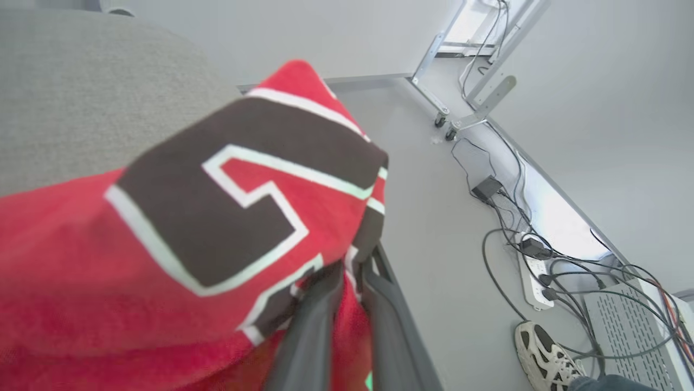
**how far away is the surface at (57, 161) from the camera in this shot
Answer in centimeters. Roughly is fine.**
It's roughly 16 cm from the lens.

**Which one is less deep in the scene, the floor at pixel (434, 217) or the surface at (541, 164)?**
The floor at pixel (434, 217) is nearer.

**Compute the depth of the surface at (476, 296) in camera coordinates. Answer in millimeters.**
I'd say 621 mm.

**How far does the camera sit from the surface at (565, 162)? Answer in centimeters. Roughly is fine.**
I'd estimate 83 cm.

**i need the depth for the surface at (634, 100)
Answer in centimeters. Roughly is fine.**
67 cm from the camera.

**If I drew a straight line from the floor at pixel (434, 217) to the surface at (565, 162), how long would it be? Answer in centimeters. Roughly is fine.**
49 cm

